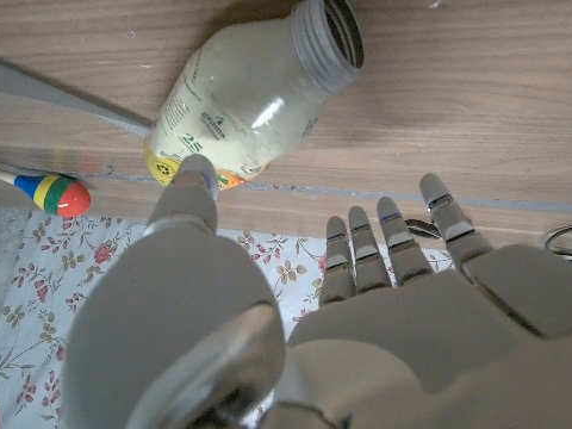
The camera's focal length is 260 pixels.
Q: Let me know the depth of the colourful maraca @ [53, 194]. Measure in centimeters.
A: 43.6 centimeters
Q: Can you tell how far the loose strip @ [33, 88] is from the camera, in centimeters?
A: 23.0 centimeters
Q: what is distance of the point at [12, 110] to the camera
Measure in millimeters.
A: 290 millimeters
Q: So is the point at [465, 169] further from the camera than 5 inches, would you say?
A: yes
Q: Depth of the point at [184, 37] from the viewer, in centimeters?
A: 16.7 centimeters
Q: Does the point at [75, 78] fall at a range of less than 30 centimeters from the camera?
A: yes
